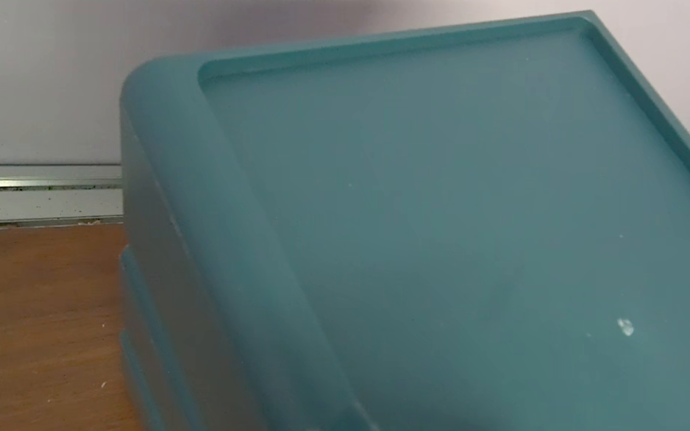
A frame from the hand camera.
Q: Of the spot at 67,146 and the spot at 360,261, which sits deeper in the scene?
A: the spot at 67,146
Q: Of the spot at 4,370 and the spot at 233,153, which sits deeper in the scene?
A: the spot at 4,370
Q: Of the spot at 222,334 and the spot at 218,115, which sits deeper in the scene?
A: the spot at 218,115
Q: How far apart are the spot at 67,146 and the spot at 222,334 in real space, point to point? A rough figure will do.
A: ~11 inches
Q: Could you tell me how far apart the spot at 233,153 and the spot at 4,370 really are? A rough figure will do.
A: ~10 inches
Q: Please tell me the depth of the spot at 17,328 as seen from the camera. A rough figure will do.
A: ~11 inches
